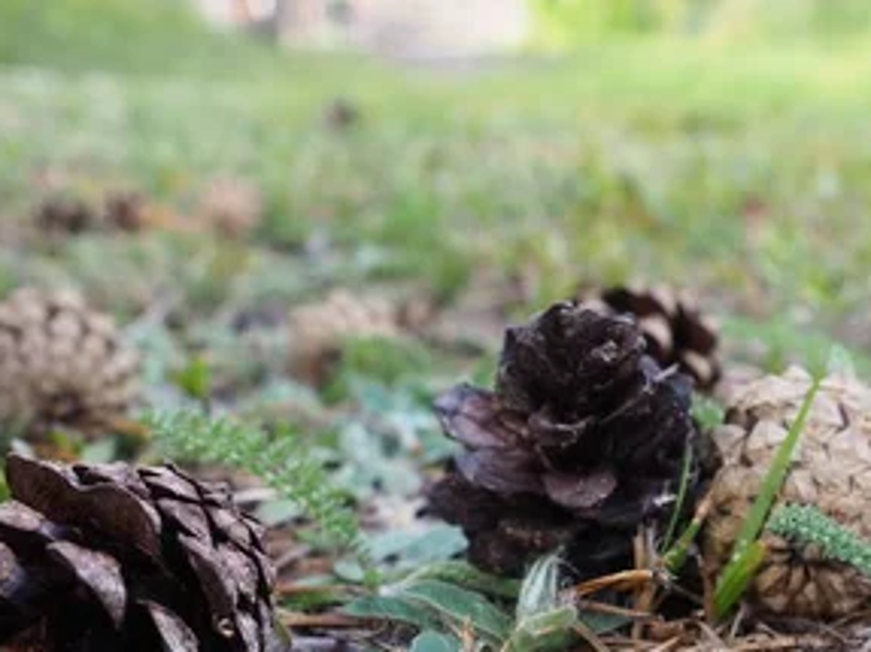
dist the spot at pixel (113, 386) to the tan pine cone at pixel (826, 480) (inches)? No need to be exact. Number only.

6

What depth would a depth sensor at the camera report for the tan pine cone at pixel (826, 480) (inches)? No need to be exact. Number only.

10

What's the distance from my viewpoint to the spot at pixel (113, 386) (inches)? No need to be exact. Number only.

14

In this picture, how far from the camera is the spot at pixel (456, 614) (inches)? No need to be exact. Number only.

10

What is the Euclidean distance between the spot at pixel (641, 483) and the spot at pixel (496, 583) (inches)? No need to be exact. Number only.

1

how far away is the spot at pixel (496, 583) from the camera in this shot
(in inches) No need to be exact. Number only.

10

